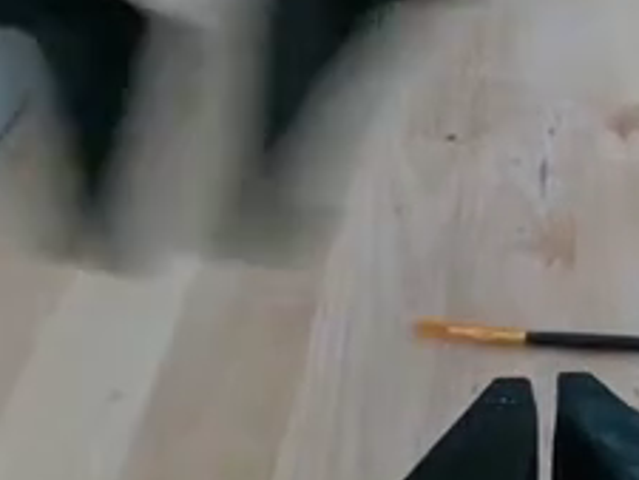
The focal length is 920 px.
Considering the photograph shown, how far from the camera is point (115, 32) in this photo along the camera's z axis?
0.22 metres

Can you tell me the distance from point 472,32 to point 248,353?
0.717 ft

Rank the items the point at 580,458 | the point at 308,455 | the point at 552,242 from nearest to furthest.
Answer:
the point at 580,458 < the point at 308,455 < the point at 552,242

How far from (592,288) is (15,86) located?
0.896 ft

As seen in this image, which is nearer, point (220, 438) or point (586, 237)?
point (220, 438)

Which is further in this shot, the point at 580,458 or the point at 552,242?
the point at 552,242

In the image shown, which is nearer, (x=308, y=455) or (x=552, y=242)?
(x=308, y=455)

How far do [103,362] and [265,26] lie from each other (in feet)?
0.60

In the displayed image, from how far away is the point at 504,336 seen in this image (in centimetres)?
32.2

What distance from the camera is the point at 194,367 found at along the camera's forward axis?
330 millimetres

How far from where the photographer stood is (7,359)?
342mm

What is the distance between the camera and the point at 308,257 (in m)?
0.36

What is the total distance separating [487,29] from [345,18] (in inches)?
11.42

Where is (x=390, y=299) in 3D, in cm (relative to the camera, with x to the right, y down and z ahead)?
(2.7, 2.2, 34.2)

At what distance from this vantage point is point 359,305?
34.2 cm

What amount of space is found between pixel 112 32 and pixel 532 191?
20.5 cm

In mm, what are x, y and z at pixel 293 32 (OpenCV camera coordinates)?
(-4, -41, 185)

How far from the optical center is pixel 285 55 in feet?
0.61

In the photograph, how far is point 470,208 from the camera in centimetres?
37.1

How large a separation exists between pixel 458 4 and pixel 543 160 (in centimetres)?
13.2

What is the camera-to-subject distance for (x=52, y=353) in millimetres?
341

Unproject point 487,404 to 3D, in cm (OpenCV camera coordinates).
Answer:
(1.8, 1.7, 9.5)

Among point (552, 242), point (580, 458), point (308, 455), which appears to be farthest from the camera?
point (552, 242)
